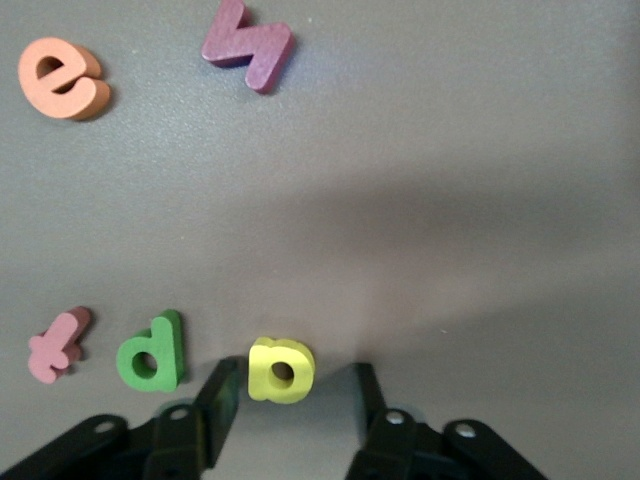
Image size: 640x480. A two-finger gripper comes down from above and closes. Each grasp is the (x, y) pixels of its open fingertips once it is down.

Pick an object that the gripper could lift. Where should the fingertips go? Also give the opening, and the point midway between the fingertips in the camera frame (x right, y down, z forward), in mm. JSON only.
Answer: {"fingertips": [[224, 361], [340, 372]], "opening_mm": 47, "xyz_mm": [-16, 50, 154]}

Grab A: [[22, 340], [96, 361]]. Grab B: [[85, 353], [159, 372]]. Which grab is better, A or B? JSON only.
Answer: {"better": "A", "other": "misses"}

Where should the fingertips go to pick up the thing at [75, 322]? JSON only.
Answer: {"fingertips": [[52, 400], [77, 276]]}

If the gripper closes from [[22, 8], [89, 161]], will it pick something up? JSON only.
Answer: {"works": true}

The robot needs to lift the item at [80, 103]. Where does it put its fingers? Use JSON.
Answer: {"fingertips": [[62, 151], [77, 10]]}

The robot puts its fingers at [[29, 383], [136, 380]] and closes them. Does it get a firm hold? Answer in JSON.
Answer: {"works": false, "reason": "finger_hits_object"}

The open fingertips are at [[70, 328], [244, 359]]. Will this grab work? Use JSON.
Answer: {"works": false, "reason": "blocked"}

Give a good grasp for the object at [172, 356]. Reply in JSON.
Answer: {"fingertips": [[100, 353], [212, 352]]}

